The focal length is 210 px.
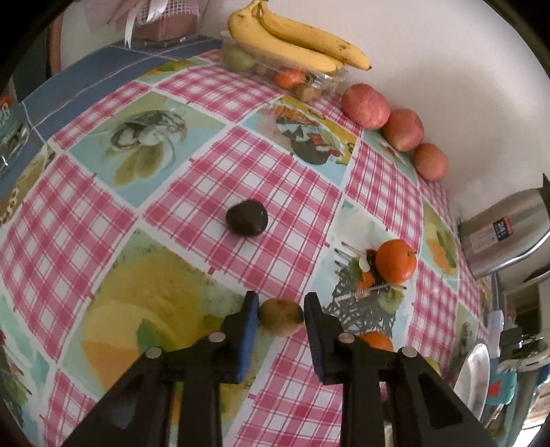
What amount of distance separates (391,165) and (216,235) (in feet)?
0.862

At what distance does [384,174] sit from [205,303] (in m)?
0.251

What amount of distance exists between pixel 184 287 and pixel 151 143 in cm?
12.5

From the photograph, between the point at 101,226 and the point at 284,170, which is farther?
the point at 284,170

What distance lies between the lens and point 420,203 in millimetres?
256

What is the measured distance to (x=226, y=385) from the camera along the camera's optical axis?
0.103 m

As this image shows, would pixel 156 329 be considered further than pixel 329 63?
No

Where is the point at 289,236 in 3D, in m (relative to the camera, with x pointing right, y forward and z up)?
(0.008, 0.157, 0.004)

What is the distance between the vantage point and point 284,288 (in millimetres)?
141

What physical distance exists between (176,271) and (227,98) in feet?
0.629

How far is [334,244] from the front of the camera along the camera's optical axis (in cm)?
17.0

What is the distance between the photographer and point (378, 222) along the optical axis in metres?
0.201

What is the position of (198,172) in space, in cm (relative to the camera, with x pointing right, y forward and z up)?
(-6.2, 14.8, 5.4)

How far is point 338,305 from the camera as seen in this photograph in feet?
0.496

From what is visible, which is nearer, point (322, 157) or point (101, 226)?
point (101, 226)

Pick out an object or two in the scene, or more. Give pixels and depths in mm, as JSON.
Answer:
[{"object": "orange mandarin", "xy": [395, 260], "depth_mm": 155}, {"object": "small brown-green kiwi", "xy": [281, 316], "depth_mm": 114}, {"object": "dark round fruit", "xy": [246, 218], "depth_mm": 130}]

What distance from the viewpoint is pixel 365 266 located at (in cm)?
17.5

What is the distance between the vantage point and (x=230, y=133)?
173 millimetres
